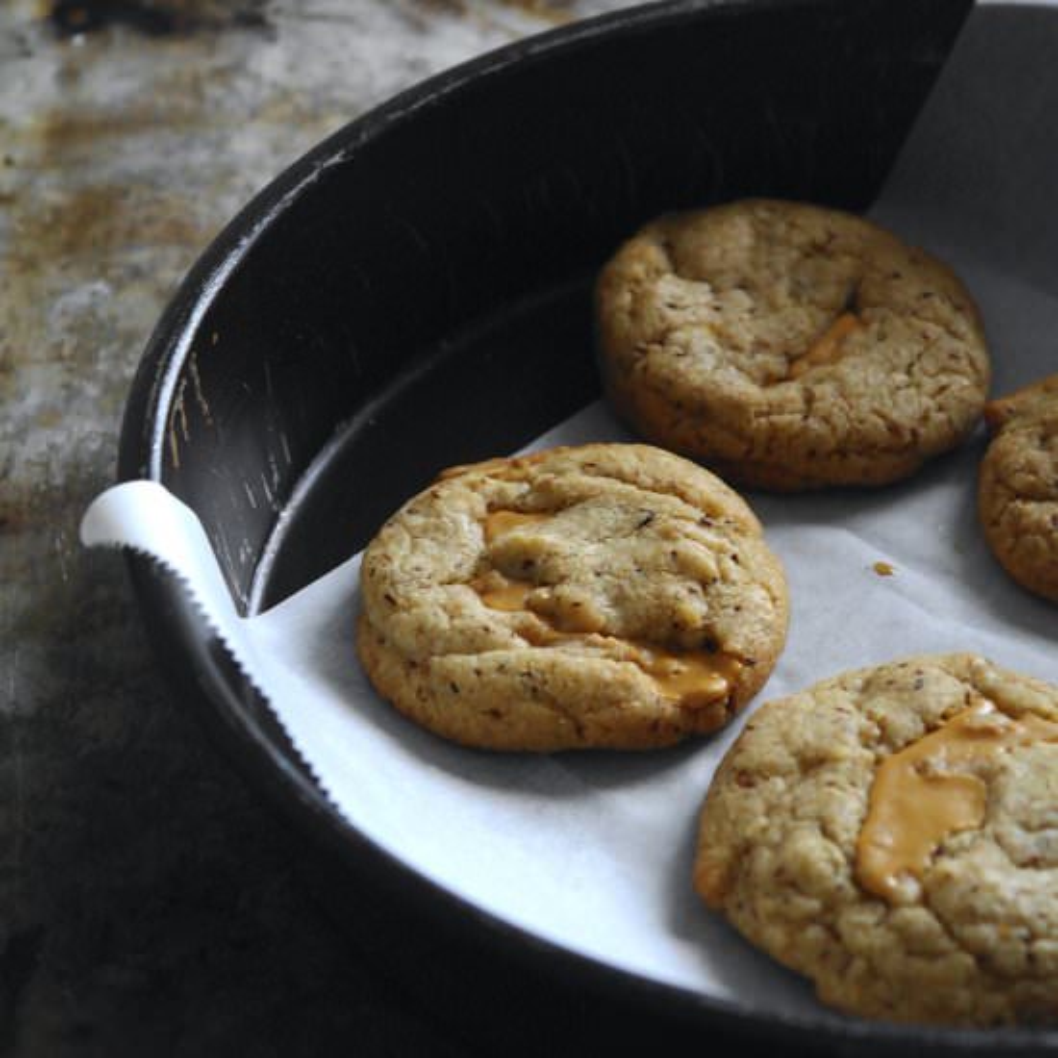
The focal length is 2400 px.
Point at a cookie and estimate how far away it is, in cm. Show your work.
Pixel: (574, 603)
Edges: (362, 614), (785, 591)
Span in the image = √((785 − 362)² + (614 − 591)²) = 424 px
Real span ≈ 7.4 cm
Depth = focal length × real span ÷ span in the image = 2400 × 7.4 ÷ 424 = 41.9 cm
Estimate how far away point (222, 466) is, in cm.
44.3
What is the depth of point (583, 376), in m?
0.49
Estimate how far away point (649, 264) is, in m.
0.48
